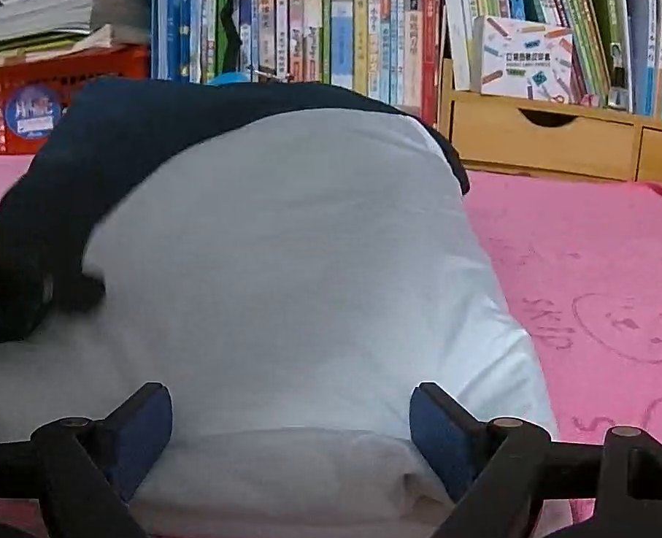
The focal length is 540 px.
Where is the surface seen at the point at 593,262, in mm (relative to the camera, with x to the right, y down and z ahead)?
(170, -4, 323)

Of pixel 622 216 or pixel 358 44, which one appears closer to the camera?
pixel 622 216

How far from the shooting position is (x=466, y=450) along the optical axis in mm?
104

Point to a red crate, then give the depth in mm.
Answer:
[41,101], 670 mm

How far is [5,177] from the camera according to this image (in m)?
0.488

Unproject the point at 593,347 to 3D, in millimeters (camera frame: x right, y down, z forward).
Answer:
(114, 34, 215)

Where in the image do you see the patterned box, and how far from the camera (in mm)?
(522, 57), 574 mm

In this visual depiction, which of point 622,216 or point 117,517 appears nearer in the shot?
point 117,517

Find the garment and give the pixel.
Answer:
[303, 279]

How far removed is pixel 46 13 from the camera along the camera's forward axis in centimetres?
58.0

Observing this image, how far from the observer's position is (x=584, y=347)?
216 millimetres

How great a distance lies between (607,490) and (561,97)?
1.991ft

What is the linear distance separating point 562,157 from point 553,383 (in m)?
0.469

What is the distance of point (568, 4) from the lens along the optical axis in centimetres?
58.7

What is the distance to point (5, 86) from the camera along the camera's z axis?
0.656m

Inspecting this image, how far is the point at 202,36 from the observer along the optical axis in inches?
25.09

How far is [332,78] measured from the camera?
0.670 metres

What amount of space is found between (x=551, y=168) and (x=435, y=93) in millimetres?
162

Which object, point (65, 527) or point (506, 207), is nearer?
point (65, 527)

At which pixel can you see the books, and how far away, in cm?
[333, 31], 65.1 cm
